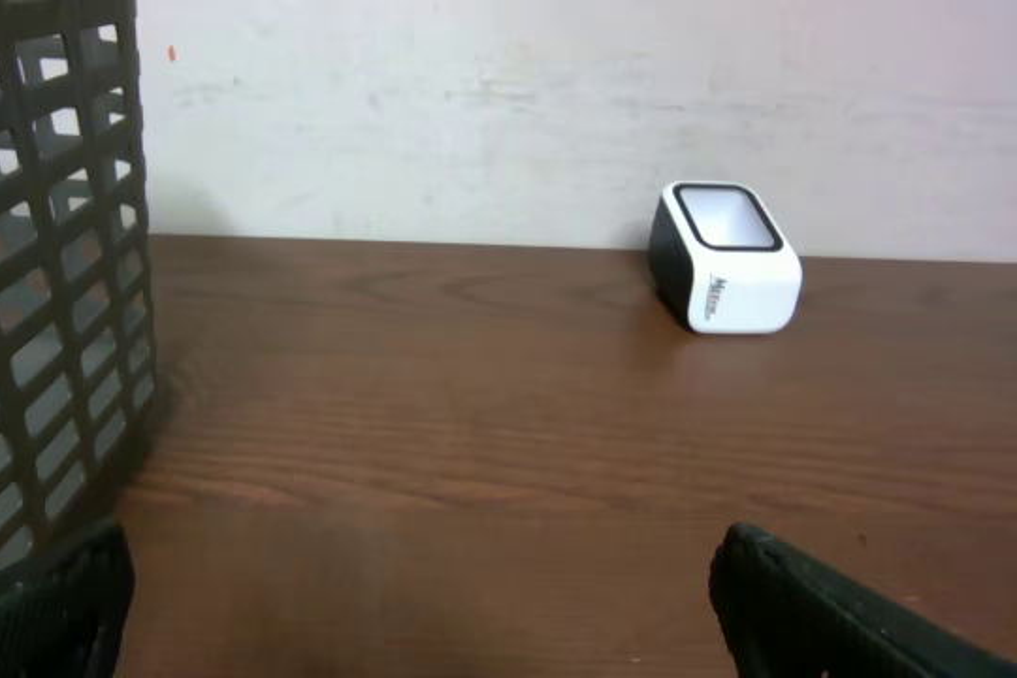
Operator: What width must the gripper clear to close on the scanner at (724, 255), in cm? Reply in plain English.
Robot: The real-world width of the scanner at (724, 255) is close to 11.5 cm.
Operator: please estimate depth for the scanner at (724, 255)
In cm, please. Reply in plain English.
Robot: Measured from the camera, the scanner at (724, 255) is 44.4 cm away.
